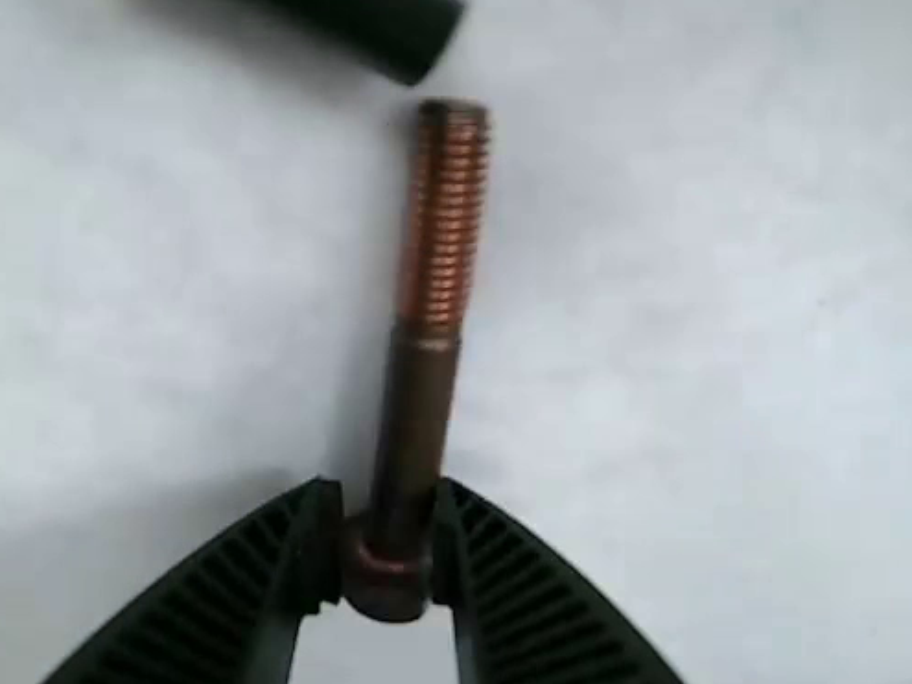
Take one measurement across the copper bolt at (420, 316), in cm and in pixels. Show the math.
Real size ≈ 7.8 cm
Endpoints: (377, 620), (451, 100)
Apparent size = √((451 − 377)² + (620 − 100)²) = 525 px
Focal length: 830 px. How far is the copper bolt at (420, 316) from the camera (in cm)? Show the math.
Distance = focal length × real size / apparent size = 830 × 7.8 / 525 = 12.3 cm
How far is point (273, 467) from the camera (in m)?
0.129
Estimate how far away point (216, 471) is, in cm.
12.7
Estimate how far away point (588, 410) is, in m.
0.134
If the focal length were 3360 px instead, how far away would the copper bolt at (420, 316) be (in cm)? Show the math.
Distance = focal length × real size / apparent size = 3360 × 7.8 / 525 = 49.9 cm
